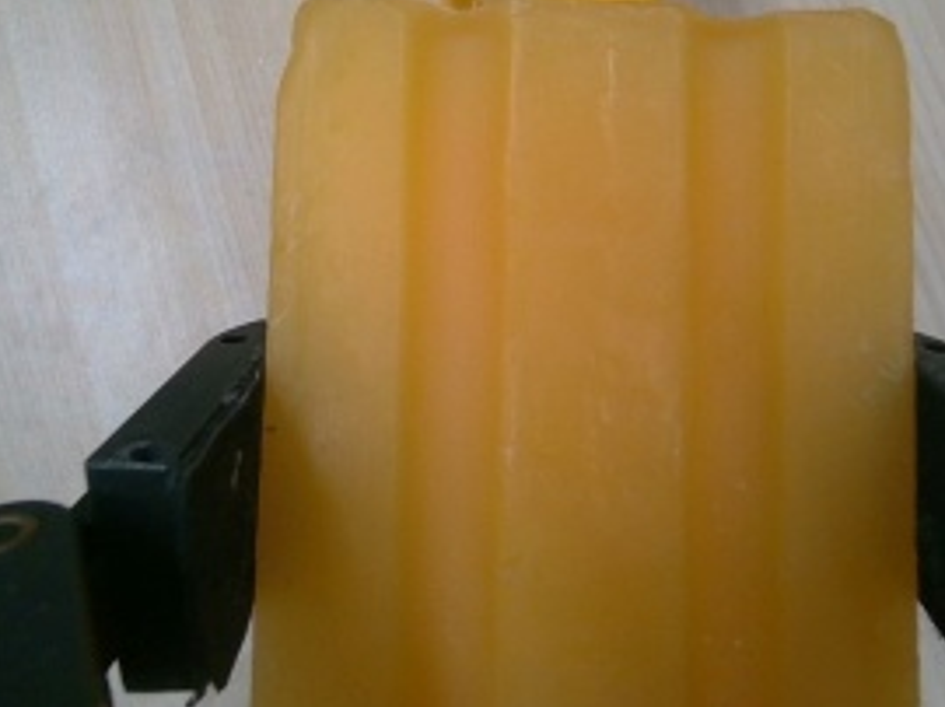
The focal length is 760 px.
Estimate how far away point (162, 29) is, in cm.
19.1
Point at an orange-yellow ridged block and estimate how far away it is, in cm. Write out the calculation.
Location: (586, 481)
Edges: (271, 362), (908, 362)
Size in the image = 908 - 271 = 637 px
Actual size ≈ 6.6 cm
Distance = focal length × actual size / size in the image = 760 × 6.6 / 637 = 7.9 cm
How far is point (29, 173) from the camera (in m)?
0.181
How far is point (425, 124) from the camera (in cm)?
8.0
